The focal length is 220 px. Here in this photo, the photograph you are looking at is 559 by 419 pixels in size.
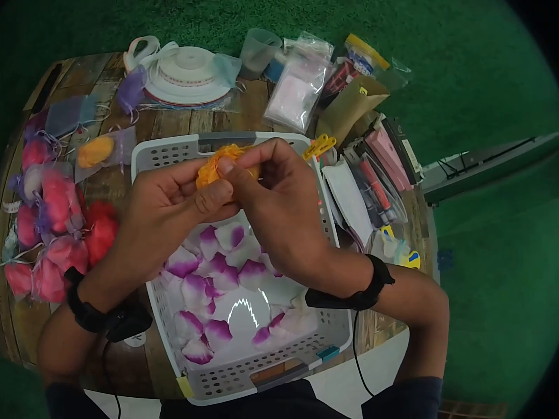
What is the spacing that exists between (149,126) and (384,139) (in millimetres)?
443

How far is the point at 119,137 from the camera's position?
0.831 ft

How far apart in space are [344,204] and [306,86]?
0.845 ft

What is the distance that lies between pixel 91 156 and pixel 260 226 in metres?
0.287

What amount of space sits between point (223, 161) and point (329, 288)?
0.515 feet

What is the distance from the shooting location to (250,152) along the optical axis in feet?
0.635

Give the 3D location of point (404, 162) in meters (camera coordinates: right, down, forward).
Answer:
(0.260, -0.097, 0.381)

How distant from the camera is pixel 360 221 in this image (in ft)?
1.312

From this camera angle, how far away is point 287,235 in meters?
0.169

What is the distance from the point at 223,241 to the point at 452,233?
2405 mm

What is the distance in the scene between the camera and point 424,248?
1.909 feet

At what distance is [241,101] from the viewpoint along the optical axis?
397 mm

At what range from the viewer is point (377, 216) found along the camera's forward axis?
1.440 ft

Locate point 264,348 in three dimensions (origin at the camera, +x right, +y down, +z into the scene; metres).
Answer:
(-0.019, 0.220, 0.288)

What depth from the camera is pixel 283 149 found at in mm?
195

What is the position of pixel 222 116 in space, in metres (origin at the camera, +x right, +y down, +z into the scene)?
(-0.104, -0.177, 0.372)

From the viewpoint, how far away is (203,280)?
0.258 meters

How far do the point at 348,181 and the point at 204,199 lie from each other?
30.8cm
